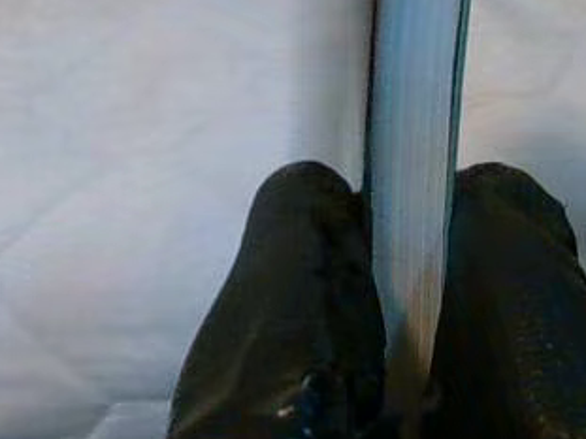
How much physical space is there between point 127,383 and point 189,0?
25.5cm

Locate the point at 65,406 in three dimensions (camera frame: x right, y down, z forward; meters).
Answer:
(-0.104, 0.084, 0.368)

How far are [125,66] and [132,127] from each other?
0.197 ft

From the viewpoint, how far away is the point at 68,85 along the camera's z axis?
462 millimetres

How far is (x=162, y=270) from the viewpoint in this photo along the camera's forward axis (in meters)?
0.370

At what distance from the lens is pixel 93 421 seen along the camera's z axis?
14.54 inches

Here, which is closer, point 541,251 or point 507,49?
point 541,251

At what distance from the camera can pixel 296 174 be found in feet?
0.266

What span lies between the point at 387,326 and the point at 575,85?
0.322 metres

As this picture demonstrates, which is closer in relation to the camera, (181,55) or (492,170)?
(492,170)

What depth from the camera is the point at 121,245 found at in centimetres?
37.7

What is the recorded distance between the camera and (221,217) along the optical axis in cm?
37.4

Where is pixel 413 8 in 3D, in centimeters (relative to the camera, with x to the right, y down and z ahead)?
(1.1, -1.9, 6.7)

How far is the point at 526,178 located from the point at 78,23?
0.482m

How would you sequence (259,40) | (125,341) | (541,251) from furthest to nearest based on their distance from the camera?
(259,40)
(125,341)
(541,251)

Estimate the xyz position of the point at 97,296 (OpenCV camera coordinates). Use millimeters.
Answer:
(-92, 36, 372)

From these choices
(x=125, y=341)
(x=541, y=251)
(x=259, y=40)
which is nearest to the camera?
(x=541, y=251)

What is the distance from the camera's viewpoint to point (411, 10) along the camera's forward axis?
0.067 metres

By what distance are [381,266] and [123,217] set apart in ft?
1.062

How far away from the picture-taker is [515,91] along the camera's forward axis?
0.369m

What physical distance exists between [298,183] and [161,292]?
0.978ft

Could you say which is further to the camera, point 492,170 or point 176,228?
point 176,228

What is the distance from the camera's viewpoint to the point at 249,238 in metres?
0.076
